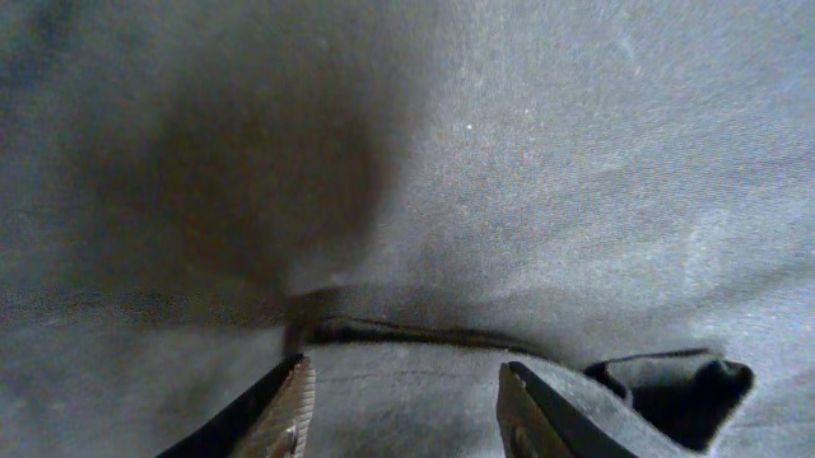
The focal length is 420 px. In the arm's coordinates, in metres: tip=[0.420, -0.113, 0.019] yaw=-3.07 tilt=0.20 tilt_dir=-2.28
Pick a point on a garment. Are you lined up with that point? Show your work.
Garment: at (518, 167)
Spot straight below the gripper: (392, 317)
Gap right in the image ≈ 0.034 m
Gap up in the image ≈ 0.044 m
Image right, in the arm's axes = (cos(yaw), sin(yaw)) = (cos(-3.07), sin(-3.07)) = (-0.997, -0.072)
Image up, in the arm's axes = (-sin(yaw), cos(yaw)) = (0.072, -0.997)
Move = gap right × image right + gap up × image up = 0.034 × (-0.997, -0.072) + 0.044 × (0.072, -0.997) = (-0.031, -0.046) m
New position = tip + move = (0.420, -0.113) + (-0.031, -0.046) = (0.389, -0.159) m
Length of the move = √((-0.031)² + (-0.046)²) = 0.055 m
Lined up (within 0.02 m)? 0.055 ≥ 0.02, so no
